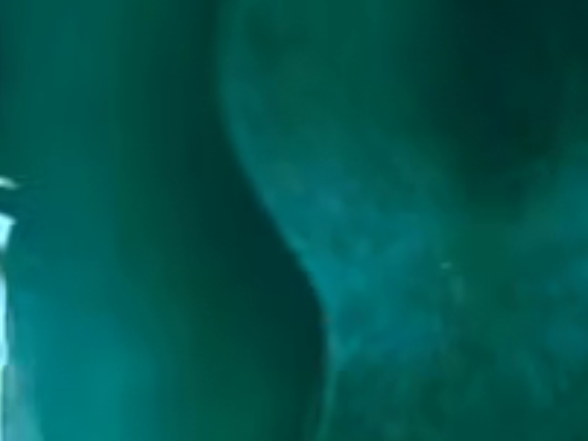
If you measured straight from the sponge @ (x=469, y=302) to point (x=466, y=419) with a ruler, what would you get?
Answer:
The segment joining the sponge @ (x=469, y=302) and point (x=466, y=419) has a length of 0.8 inches.
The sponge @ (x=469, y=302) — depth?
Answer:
The sponge @ (x=469, y=302) has a depth from the camera of 5.9 inches.
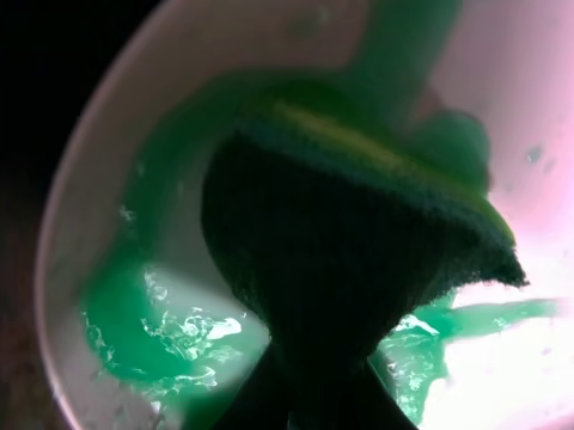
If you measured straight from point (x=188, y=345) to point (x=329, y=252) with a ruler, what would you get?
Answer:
The segment joining point (x=188, y=345) and point (x=329, y=252) has a length of 1.8 inches.
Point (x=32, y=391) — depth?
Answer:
Point (x=32, y=391) has a depth from the camera of 4.0 inches.
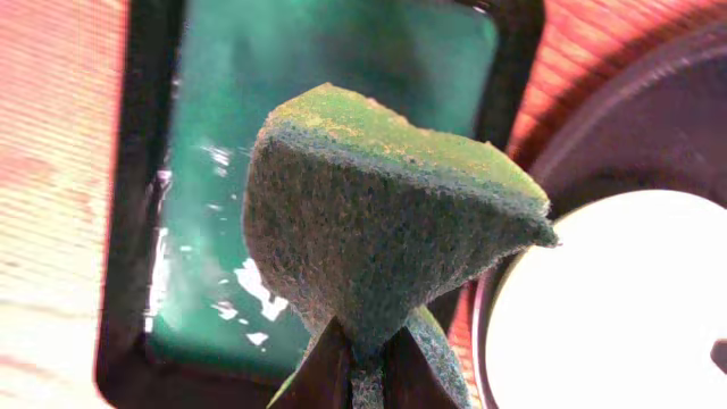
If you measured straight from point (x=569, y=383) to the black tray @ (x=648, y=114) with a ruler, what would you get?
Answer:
The segment joining point (x=569, y=383) and the black tray @ (x=648, y=114) has a length of 7.3 inches.
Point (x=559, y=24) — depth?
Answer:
Point (x=559, y=24) has a depth from the camera of 8.4 inches.
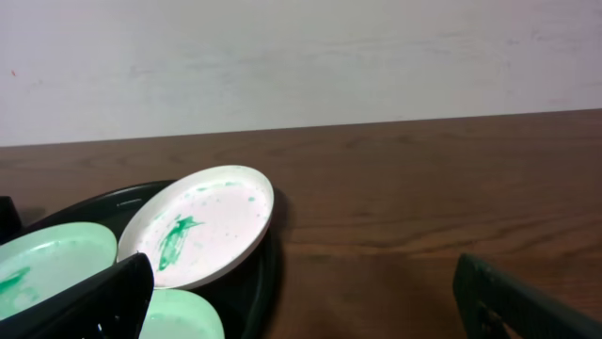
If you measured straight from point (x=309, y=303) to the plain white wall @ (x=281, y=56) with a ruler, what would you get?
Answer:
The segment joining point (x=309, y=303) and the plain white wall @ (x=281, y=56) has a length of 16.7 inches.
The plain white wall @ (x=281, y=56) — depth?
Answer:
The plain white wall @ (x=281, y=56) has a depth from the camera of 21.6 inches.
